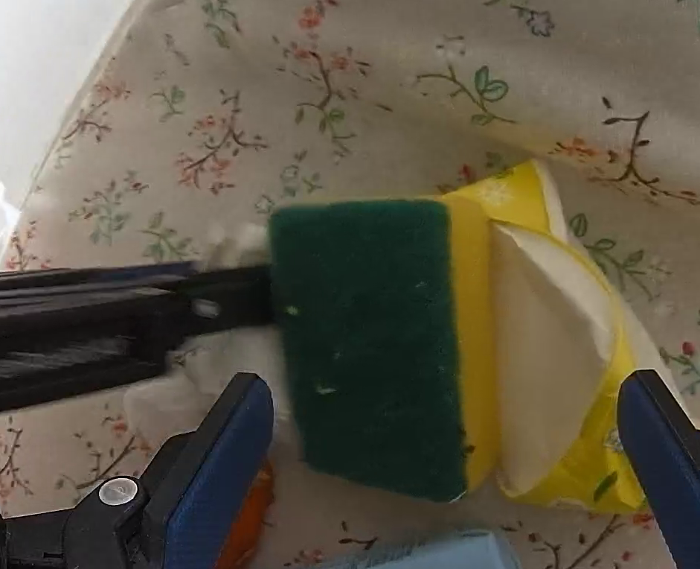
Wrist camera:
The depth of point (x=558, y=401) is 12.2 cm.
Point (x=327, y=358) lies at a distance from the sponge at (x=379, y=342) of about 1.8 cm.
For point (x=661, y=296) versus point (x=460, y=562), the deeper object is point (x=661, y=296).
